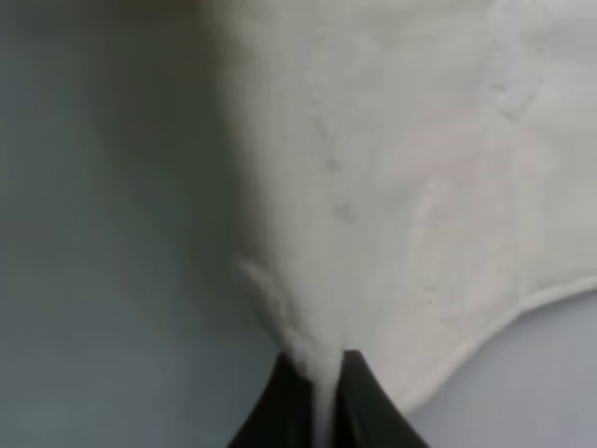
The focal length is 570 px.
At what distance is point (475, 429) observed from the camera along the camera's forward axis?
0.221 meters

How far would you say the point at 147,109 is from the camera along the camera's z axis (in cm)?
15.6

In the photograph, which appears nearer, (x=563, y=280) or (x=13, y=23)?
(x=13, y=23)

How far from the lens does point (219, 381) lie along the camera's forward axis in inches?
7.23

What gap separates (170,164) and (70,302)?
50 mm

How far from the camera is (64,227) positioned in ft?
0.527

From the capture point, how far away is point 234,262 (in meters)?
0.173

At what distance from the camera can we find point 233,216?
16.9cm

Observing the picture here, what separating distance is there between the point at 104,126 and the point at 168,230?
0.110 feet

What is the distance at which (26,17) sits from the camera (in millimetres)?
142

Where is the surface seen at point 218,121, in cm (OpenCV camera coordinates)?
(-2.3, -3.0, 16.1)

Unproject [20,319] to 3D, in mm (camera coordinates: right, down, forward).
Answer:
(-80, 27, 165)

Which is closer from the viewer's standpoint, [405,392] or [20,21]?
[20,21]

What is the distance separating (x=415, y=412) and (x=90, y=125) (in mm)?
148

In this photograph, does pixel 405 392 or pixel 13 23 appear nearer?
pixel 13 23

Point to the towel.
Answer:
[402, 187]

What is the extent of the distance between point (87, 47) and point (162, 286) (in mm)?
69

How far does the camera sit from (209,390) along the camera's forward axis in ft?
0.603
